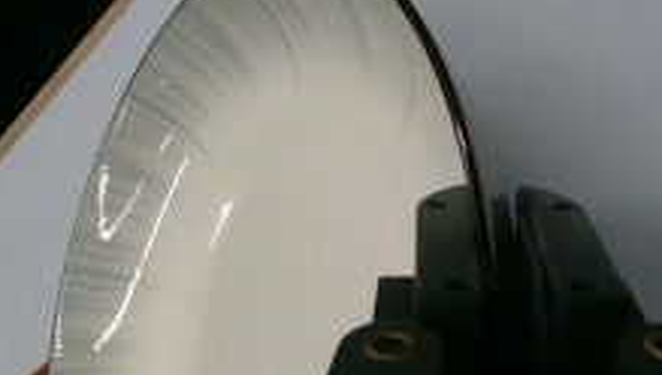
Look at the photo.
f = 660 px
<question>Camera-to-spot at [98, 77] range (mm)?</question>
<answer>Estimated at 418 millimetres.</answer>
<question>Tell which is farther away: the spot at [158, 198] or the spot at [19, 240].</question>
<answer>The spot at [19, 240] lies farther out.</answer>
<question>Give the depth of the plate seen at [252, 219] relative to the camera. Use mm.</question>
<answer>Somewhere near 194 millimetres.</answer>
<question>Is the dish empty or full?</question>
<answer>Empty</answer>
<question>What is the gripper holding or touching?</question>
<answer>The rim of a white and grey plate</answer>
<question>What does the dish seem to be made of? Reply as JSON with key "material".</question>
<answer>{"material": "glazed ceramic"}</answer>
